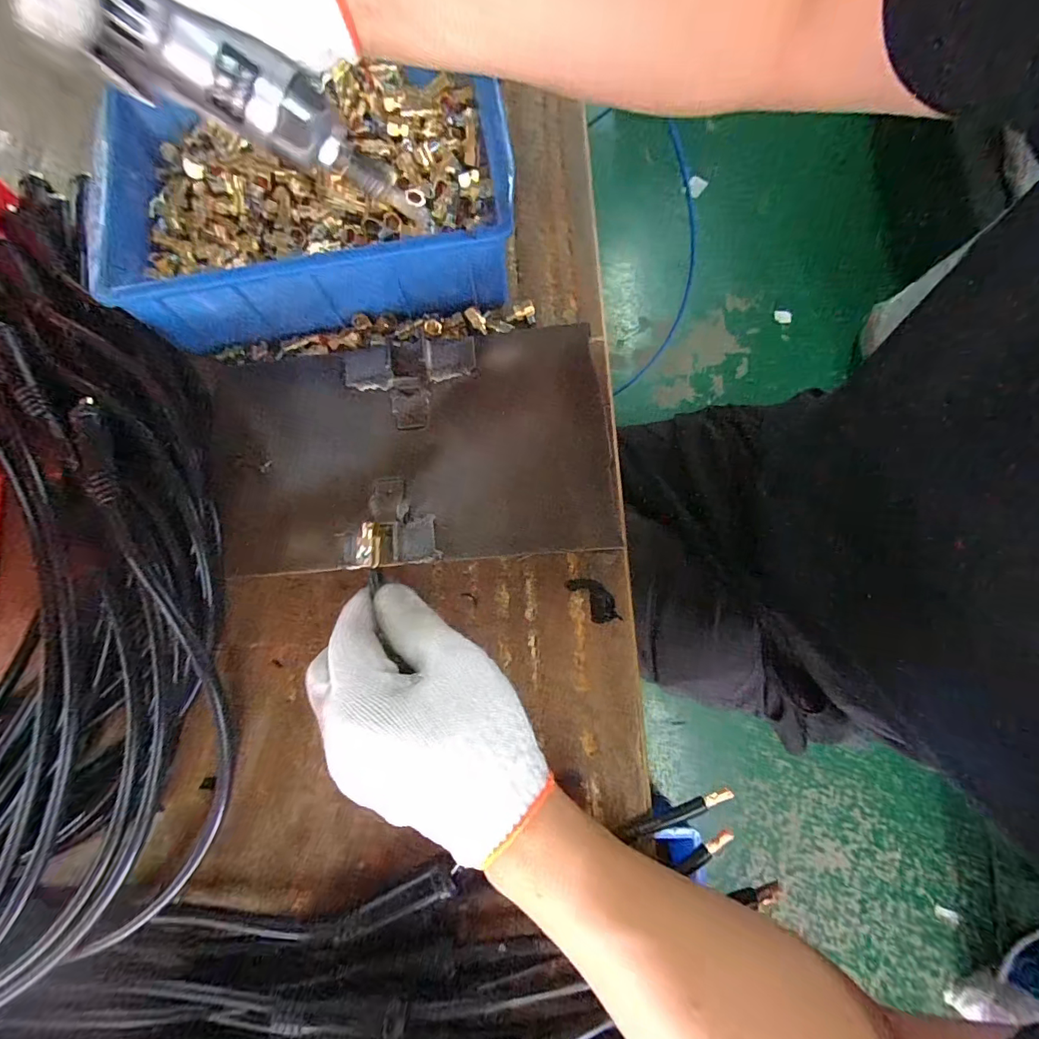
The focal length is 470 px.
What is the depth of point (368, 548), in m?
0.26
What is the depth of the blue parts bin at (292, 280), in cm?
35.7
